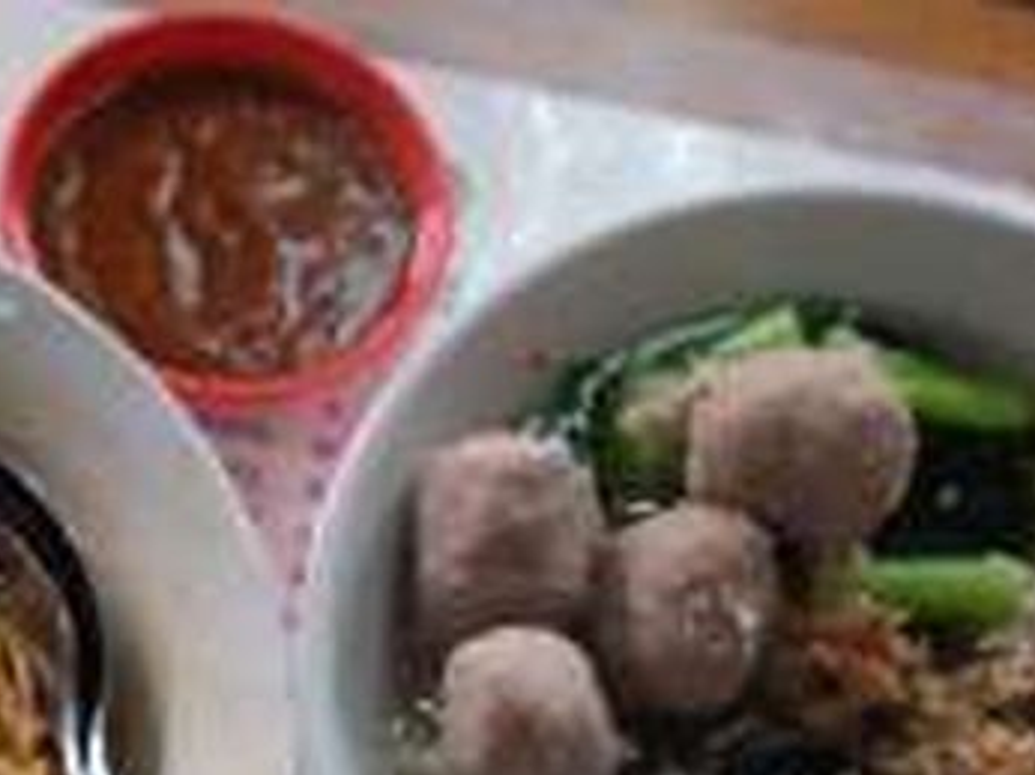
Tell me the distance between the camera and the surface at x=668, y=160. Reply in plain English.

The surface at x=668, y=160 sits about 68.2 cm away.

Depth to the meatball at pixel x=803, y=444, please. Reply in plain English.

59.7 cm or so.

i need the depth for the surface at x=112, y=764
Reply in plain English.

Roughly 60.7 cm.

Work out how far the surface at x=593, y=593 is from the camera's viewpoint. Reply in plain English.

Its depth is about 60.2 cm.

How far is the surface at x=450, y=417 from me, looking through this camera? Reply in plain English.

Somewhere near 61.1 cm.

